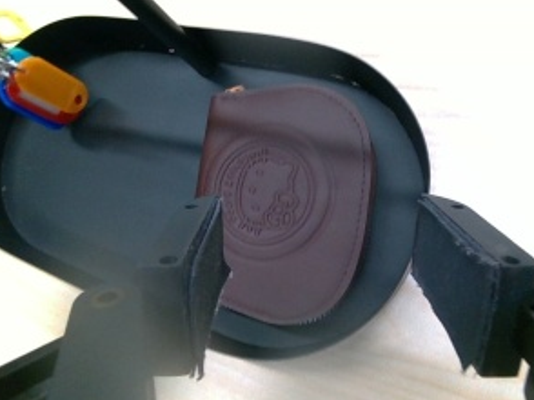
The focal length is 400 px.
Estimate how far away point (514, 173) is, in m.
0.179
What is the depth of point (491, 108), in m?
0.188
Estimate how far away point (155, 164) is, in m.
0.239
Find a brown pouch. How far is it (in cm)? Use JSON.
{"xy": [286, 166], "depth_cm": 17.9}
